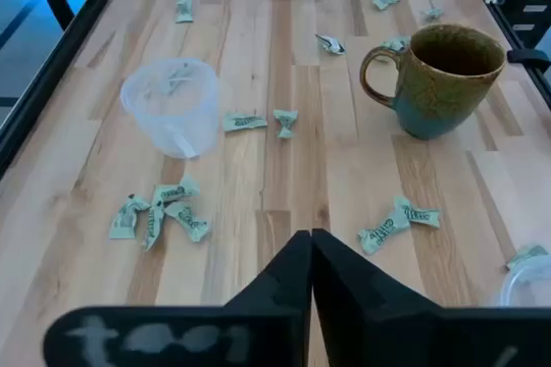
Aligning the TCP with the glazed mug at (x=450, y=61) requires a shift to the right.
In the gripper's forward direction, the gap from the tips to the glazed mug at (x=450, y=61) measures 33.4 cm.
